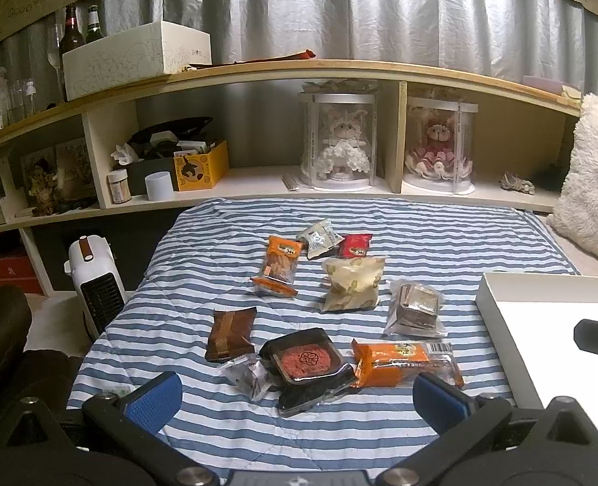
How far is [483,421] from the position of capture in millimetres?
72

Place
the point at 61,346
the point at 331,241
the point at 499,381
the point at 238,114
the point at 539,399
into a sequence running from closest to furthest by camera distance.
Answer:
the point at 539,399 → the point at 499,381 → the point at 331,241 → the point at 61,346 → the point at 238,114

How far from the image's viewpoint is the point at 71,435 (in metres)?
0.071

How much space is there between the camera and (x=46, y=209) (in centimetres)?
80.6

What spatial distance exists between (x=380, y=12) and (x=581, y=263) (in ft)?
2.617

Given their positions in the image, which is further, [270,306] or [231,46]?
[231,46]

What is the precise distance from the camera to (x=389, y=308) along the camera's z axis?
0.427 m

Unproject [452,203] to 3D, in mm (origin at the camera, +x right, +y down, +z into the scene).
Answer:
(339, -96, 725)

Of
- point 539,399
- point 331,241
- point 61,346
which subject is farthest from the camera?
point 61,346

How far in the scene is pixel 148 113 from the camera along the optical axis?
92.7cm

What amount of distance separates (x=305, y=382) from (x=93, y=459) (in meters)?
0.279

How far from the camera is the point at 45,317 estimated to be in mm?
786

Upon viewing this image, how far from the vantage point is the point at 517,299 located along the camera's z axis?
0.446 metres

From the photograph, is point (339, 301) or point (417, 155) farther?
point (417, 155)

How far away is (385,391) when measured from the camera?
32.8cm

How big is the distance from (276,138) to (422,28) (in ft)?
1.769

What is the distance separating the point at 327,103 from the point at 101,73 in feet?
1.577

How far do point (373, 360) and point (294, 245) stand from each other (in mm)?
236

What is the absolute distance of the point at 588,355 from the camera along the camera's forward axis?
1.120 ft

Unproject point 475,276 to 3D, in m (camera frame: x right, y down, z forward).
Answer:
(0.278, 0.045, 0.501)

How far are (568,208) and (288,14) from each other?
851 mm

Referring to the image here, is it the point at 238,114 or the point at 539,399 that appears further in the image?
the point at 238,114

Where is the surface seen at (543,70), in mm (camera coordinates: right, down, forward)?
(767, -589, 818)
